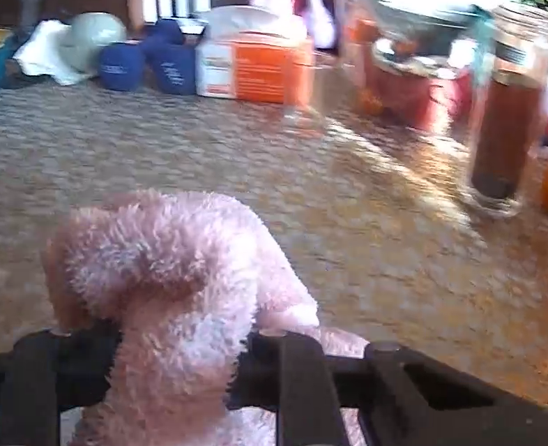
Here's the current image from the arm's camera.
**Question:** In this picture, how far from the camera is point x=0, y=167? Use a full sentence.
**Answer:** In camera coordinates, point x=0, y=167 has a depth of 46.5 cm.

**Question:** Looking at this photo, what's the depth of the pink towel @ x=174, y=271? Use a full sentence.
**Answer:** From the viewpoint of this photo, the pink towel @ x=174, y=271 is 10.0 cm away.

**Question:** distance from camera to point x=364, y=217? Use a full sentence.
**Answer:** The range from the camera to point x=364, y=217 is 42.8 cm.

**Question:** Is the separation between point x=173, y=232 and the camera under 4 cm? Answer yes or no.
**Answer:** No

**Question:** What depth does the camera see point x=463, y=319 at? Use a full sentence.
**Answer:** From the viewpoint of this photo, point x=463, y=319 is 33.6 cm away.

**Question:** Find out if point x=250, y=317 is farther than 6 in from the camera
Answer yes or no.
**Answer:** No

